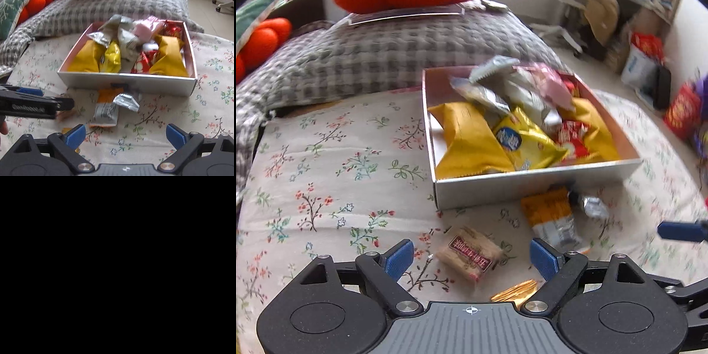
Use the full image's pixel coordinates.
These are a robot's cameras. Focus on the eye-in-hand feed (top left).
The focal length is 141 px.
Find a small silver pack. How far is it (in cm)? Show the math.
Location: (127, 102)
Edge pixels: (115, 96), (139, 106)
Span in pixels = sqrt((139 - 115)^2 + (106 - 96)^2) = 26 px
Physical span ≈ 3.8 cm
Depth = focal length * physical span / span in pixels = 141 * 3.8 / 26 = 20.6 cm
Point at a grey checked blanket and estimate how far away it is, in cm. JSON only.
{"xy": [107, 8], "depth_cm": 36.3}
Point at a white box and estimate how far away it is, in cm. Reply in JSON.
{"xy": [127, 82], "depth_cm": 22.7}
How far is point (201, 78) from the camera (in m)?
0.249
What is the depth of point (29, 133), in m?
0.231
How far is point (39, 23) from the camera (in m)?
0.420
